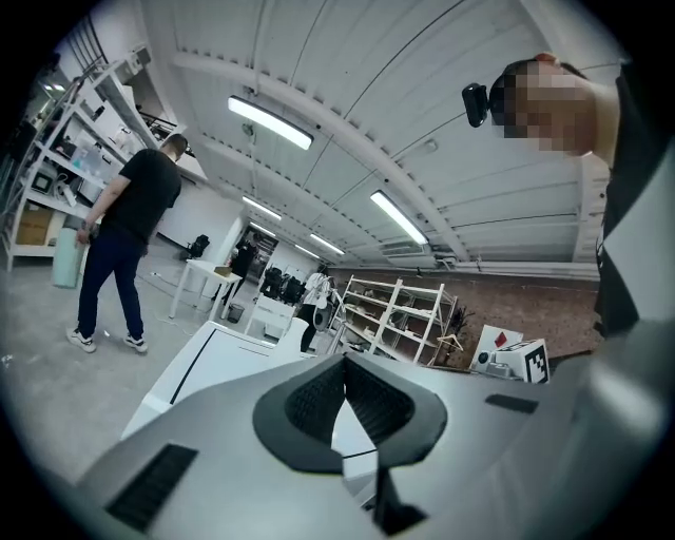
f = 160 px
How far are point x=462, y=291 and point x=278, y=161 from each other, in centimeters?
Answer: 411.6 centimeters
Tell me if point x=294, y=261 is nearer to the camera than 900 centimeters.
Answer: yep
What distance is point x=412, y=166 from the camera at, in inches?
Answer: 63.7 inches
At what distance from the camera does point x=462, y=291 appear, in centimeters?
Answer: 247.9 centimeters
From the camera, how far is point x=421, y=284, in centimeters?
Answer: 331.1 centimeters
